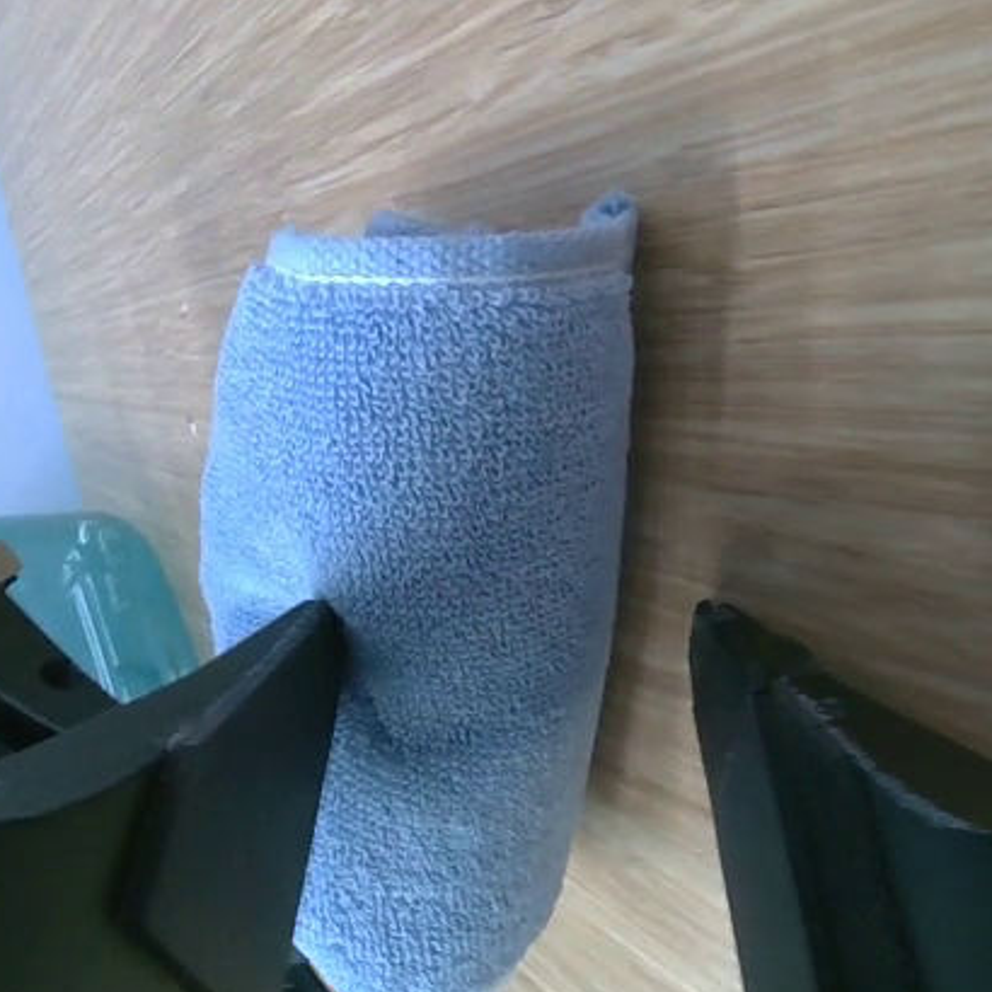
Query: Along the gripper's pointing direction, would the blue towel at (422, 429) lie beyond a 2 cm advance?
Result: No
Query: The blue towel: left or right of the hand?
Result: Left
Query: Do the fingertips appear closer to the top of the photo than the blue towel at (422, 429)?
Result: No
